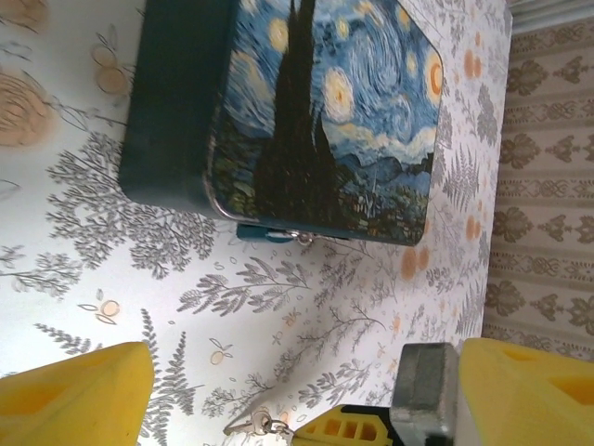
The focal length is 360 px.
- how much sideways and how much vertical for the gripper to target the padlock near <427, 395>
Give it in inches. Round it.
= 2 to the right, then 2 down
- how much sideways and how much vertical for the gripper to target the painted-print box near <325, 111>
Give it in inches. Round it.
= 0 to the right, then 2 up
- Along the approach direction, how far must the gripper still advance to reach the painted-print box near <325, 111> (inches)? Round it.
= 3
